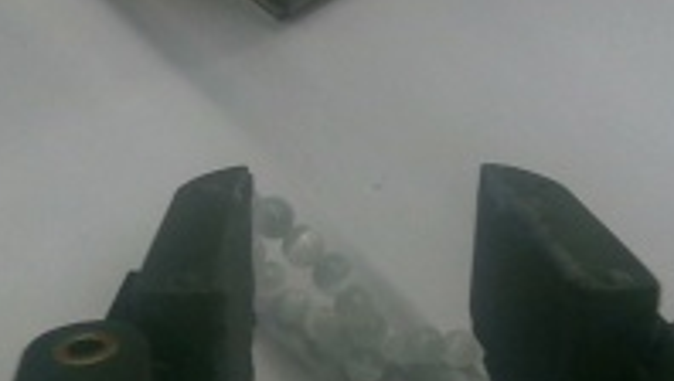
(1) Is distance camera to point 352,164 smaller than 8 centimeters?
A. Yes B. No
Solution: B
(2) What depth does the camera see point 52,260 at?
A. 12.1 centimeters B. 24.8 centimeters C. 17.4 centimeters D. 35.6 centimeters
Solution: A
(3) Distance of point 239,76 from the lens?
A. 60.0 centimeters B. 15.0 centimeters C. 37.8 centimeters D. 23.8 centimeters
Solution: B
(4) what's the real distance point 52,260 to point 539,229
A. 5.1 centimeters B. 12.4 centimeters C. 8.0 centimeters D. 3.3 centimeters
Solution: C
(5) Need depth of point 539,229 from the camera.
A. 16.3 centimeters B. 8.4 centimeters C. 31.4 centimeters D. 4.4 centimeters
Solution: B
